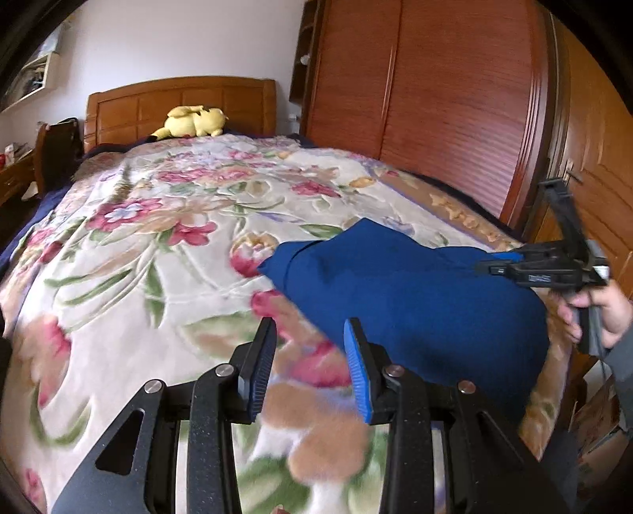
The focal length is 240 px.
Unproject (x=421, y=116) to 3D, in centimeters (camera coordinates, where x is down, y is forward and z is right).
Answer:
(-62.8, 80.9, 46.7)

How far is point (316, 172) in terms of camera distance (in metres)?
0.835

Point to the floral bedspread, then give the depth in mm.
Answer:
(158,245), 363 mm

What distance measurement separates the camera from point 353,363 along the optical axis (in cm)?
8.7

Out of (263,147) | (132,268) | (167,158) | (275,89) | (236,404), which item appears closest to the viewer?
(236,404)

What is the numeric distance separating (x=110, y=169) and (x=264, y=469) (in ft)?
4.165

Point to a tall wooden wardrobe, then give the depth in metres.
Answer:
[435,99], 0.719 metres

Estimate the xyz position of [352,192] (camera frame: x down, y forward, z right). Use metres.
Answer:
(-0.218, 0.700, 0.126)

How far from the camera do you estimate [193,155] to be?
1004 millimetres

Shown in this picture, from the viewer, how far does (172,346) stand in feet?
0.717

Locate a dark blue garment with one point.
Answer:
[415, 301]

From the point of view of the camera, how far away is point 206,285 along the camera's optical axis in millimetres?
306

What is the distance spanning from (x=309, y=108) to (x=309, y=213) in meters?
1.292

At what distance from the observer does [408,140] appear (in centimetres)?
90.2

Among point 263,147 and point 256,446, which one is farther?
point 263,147

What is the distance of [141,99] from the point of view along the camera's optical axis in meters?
1.045

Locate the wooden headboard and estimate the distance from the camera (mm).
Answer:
[178,99], 1194 mm

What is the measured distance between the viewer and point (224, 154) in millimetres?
1056

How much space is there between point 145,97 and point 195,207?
4.603ft

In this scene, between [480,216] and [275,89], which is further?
[275,89]

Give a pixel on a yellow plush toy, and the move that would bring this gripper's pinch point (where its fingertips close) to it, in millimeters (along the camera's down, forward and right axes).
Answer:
(194, 121), offset (-895, 1022, -688)

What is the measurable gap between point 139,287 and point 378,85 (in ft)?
4.126
